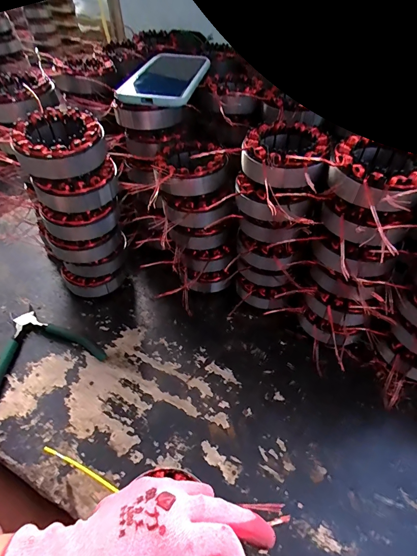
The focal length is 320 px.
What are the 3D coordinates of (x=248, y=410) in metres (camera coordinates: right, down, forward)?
(0.045, 0.148, 0.356)

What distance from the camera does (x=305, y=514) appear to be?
289 millimetres

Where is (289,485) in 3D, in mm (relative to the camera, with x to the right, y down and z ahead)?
(77, 199, 305)

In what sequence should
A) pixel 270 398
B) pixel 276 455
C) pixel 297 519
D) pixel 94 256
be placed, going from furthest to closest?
1. pixel 94 256
2. pixel 270 398
3. pixel 276 455
4. pixel 297 519

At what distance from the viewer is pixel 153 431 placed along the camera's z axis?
0.338 m

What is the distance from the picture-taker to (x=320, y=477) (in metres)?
0.311

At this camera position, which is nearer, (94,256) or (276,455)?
(276,455)

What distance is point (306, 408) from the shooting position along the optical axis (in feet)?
1.169

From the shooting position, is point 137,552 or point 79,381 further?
point 79,381

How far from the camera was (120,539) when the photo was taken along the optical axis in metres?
0.206

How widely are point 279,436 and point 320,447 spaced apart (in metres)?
0.042

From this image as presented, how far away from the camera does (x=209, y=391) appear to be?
1.217 feet

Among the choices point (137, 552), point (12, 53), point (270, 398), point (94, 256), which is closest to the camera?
point (137, 552)

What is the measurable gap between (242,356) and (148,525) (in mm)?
222

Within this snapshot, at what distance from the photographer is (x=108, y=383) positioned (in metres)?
0.376

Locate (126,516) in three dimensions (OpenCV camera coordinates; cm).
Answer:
(-5.6, 16.4, 21.9)

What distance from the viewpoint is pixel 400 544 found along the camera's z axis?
27.5cm

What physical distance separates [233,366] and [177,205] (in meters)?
0.208

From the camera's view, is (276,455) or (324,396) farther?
(324,396)

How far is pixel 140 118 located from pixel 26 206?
0.769ft

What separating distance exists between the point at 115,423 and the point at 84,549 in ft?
0.453

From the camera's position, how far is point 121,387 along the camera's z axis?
14.67 inches
